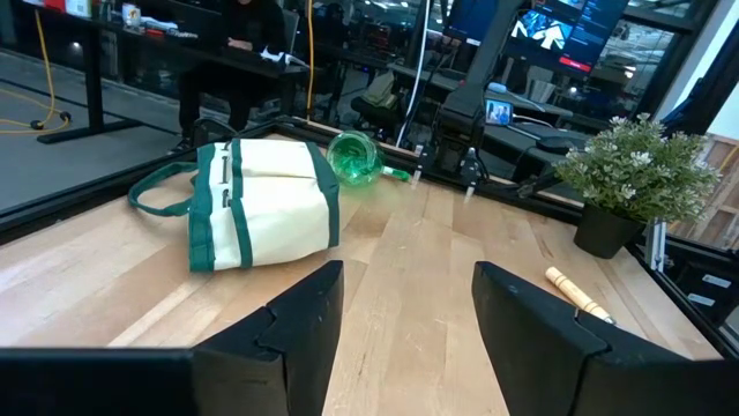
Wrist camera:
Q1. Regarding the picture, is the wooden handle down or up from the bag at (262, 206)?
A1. down

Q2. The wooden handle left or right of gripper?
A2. right

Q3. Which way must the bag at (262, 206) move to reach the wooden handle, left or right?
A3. right

